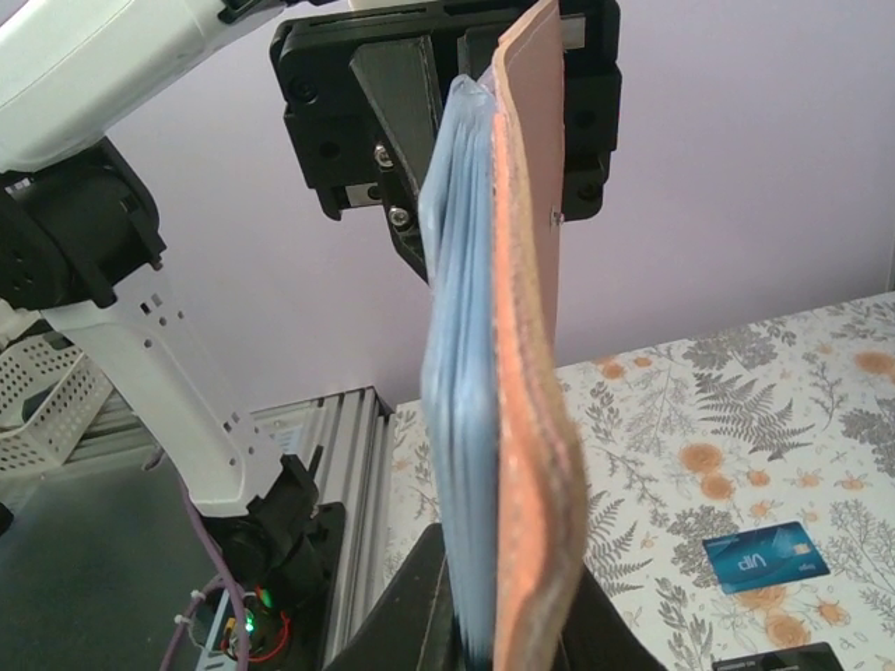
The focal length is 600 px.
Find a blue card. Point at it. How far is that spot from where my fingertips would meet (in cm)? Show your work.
Where the fingertips would meet: pixel (501, 554), depth ~ 9.5 cm
Blue card: pixel (760, 558), depth ~ 49.5 cm
Forward = object depth - fingertip depth = 49.5 - 9.5 = 40.0 cm
Right of the fingertips ~ 22.3 cm
Down from the fingertips ~ 14.7 cm
Total distance = sqrt(forward**2 + right**2 + down**2) = sqrt(40.0**2 + 22.3**2 + 14.7**2) = 48.1 cm
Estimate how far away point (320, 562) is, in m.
0.56
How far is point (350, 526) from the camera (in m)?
0.63
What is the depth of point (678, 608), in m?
0.48
